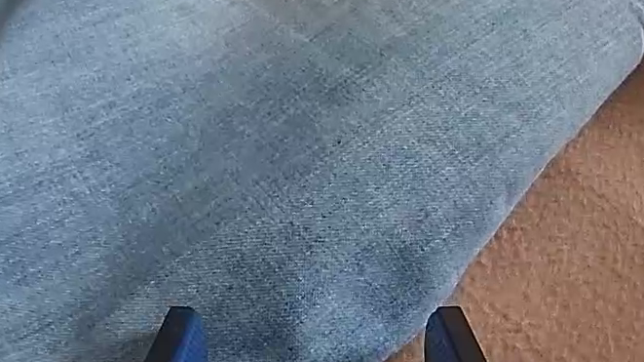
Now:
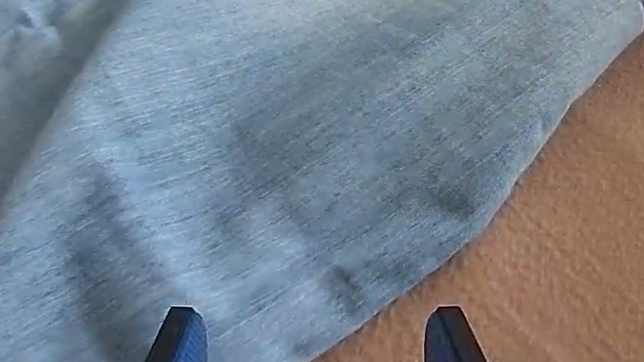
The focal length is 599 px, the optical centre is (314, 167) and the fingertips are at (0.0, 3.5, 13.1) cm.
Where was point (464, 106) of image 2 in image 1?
[410, 165]
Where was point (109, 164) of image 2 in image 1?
out of view
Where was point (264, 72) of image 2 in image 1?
[156, 116]
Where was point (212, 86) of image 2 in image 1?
[90, 137]
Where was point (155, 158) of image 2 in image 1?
[13, 243]
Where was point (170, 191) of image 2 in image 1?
[30, 288]
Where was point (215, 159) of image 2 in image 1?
[88, 241]
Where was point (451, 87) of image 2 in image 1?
[393, 138]
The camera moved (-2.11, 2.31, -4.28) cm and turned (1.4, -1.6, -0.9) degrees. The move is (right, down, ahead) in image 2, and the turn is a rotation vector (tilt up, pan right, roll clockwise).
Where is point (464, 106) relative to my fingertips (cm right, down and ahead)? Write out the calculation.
Same point in image 1: (410, 165)
Lens distortion: small
Corrected for the turn = (410, 165) rotated by (-1.4, 1.6, 0.9) degrees = (427, 181)
Parallax in y = 181 − 106 = 75 px
Pixels from centre = 181 − 167 = 14 px
Depth = (focal length × move down − pixels from centre × move ahead) / parallax = (599 × 2.31 − 14 × (-4.28)) / 75 = (1383.69 − (-59.92)) / 75 = 1443.61 / 75 = 19.2 cm
Right of the camera = (x − centre x) × depth / focal length = (464 − 314) × 19.2 / 599 = 4.8 cm
Down from the camera = (y − centre y) × depth / focal length = (106 − 167) × 19.2 / 599 = -2.0 cm
From the fingertips = (right, down, depth) − fingertips = (4.8, -2.0, 19.2) − (0.0, 3.5, 13.1) = (4.8, -5.5, 6.1) cm
If I closed now, would that point be between the fingertips? no
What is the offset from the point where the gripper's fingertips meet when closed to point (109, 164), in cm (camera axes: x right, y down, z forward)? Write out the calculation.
Same point in image 1: out of view, so can't triangulate
Depth by eye ≈ 17.1 cm
Right of the camera ≈ -6.1 cm
Down from the camera ≈ -0.1 cm
From the fingertips = (right, down, depth) − fingertips = (-6.1, -0.1, 17.1) − (0.0, 3.5, 13.1) = (-6.1, -3.6, 4.0) cm
If I closed now, would that point be between the fingertips? no
